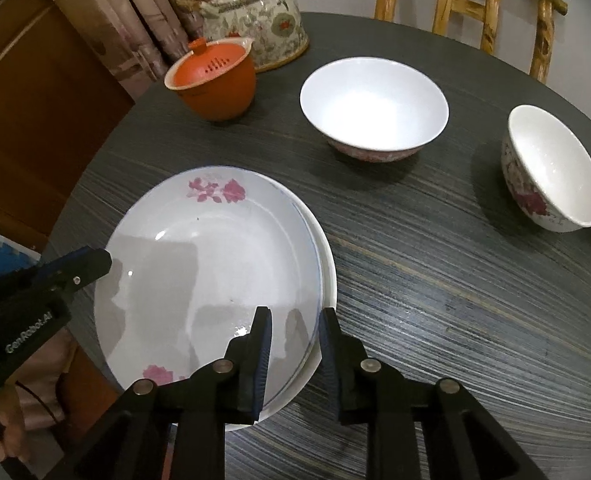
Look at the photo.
### Looking at this photo, what's the depth of point (311, 86)? Use centimetres. Reply in plain English.
It's about 18.8 centimetres away.

### Point (269, 463): more than 8 centimetres from the lens or not? (Y/N)
Y

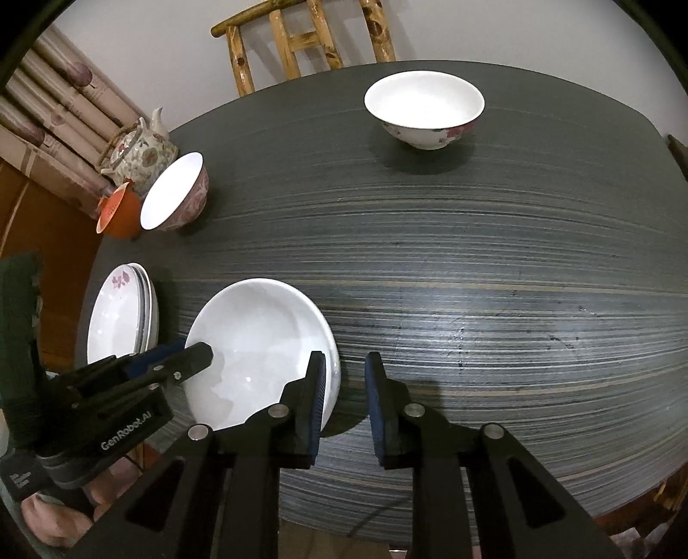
### Looking at this photo, what's the depth of point (508, 380)? Use centimetres. Reply in plain English.
It's about 15.3 centimetres away.

### Point (511, 448): more than 3.4 centimetres from the lens or not? (Y/N)
Y

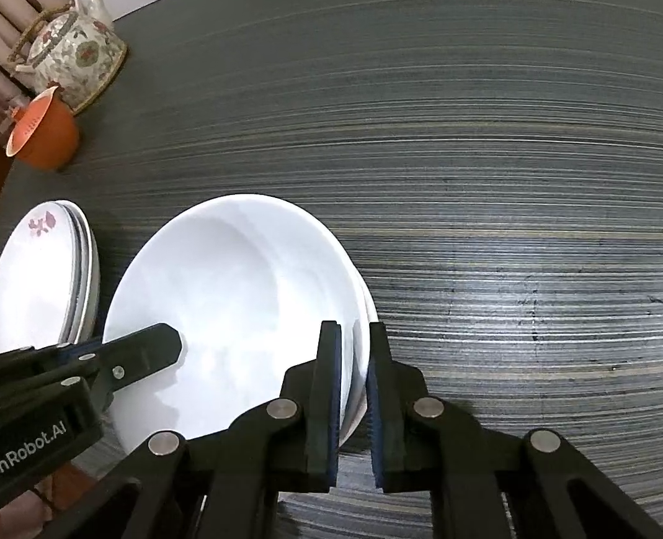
### Looking at this photo, what's the depth of point (512, 348)? Use centimetres. Reply in plain English.
It's about 17.8 centimetres away.

### Point (236, 20): more than 80 centimetres from the lens or not? (Y/N)
N

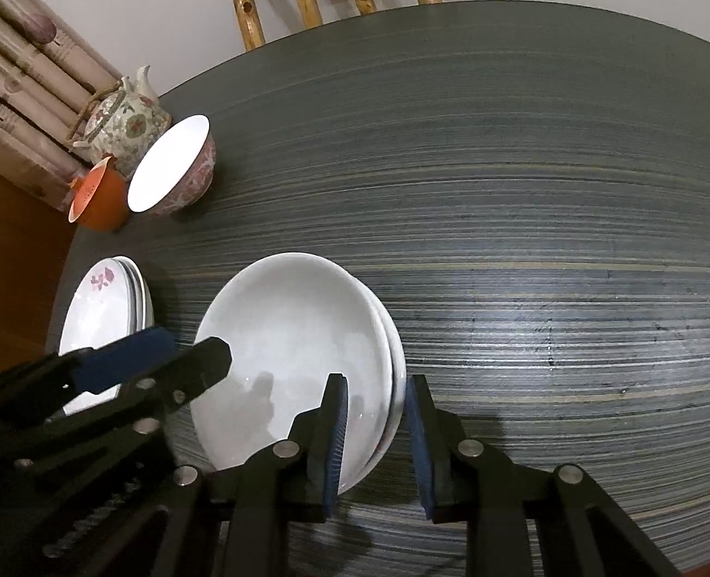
### Looking at this photo, what's the depth of point (575, 164)? Use centimetres. Reply in plain English.
It's about 19.0 centimetres away.

### Point (375, 292): more than 30 centimetres from the lens or not? (Y/N)
N

